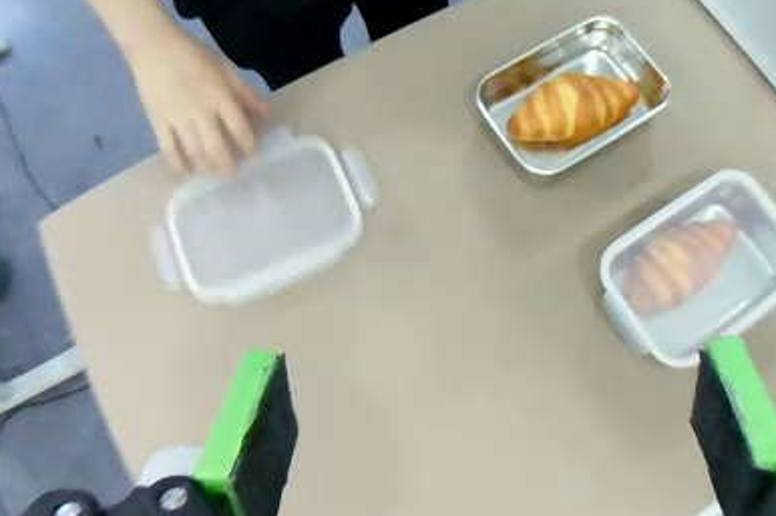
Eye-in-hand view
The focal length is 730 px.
On a centred gripper, which side is a bumper pad against the croissant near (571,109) least needed, right or left?
left
After a top-bottom mirror of this image, would the croissant sit in the left or right half?
right
